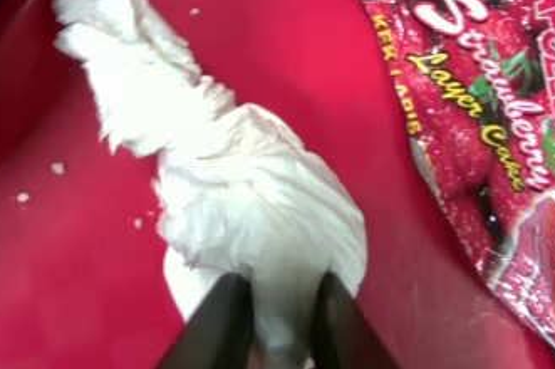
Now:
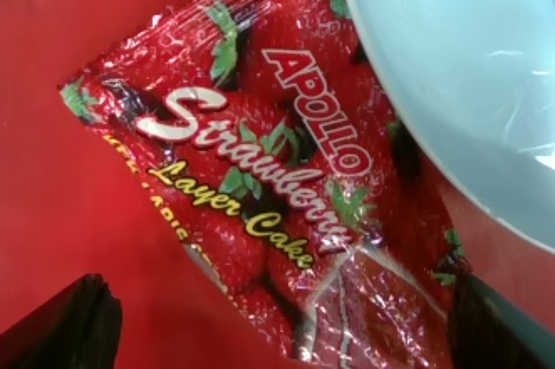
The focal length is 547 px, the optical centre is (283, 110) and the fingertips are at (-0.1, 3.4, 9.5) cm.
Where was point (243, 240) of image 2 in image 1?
[476, 144]
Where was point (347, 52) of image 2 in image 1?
out of view
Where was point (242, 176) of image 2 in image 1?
[485, 86]
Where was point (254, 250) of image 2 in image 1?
[482, 156]
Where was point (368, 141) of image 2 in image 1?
out of view
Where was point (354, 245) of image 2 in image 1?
[550, 190]
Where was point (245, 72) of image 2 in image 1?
out of view
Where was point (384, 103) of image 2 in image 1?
out of view
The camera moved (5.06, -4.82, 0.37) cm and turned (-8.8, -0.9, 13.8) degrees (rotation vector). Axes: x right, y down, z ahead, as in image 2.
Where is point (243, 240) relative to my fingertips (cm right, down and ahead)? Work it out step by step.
Match in image 1: (476, 144)
Lens distortion: small
Corrected for the turn = (476, 144) rotated by (8.8, 0.9, -13.8) degrees = (480, 12)
Shift in x = 480 - 243 = 237 px
Pixels from centre = 480 - 283 = 197 px
Depth = (focal length × move right - pixels from centre × move ahead) / shift = (547 × 5.06 - 197 × 0.37) / 237 = (2767.82 - 72.89) / 237 = 2694.93 / 237 = 11.4 cm
Right of the camera = (x - centre x) × depth / focal length = (243 - 283) × 11.4 / 547 = -0.8 cm
Down from the camera = (y - centre y) × depth / focal length = (240 - 110) × 11.4 / 547 = 2.7 cm
From the fingertips = (right, down, depth) - fingertips = (-0.8, 2.7, 11.4) - (-0.1, 3.4, 9.5) = (-0.7, -0.7, 1.9) cm
If I closed now, would that point be between the fingertips? no
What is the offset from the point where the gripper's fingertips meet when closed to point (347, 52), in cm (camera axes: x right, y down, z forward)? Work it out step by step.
Match in image 1: out of view, so can't triangulate
Estimated depth ≈ 11.0 cm
Right of the camera = (x - centre x) × depth / focal length = (347 - 283) × 11.0 / 547 = 1.3 cm
Down from the camera = (y - centre y) × depth / focal length = (52 - 110) × 11.0 / 547 = -1.2 cm
From the fingertips = (right, down, depth) - fingertips = (1.3, -1.2, 11.0) - (-0.1, 3.4, 9.5) = (1.4, -4.6, 1.5) cm
If I closed now, would that point be between the fingertips? no
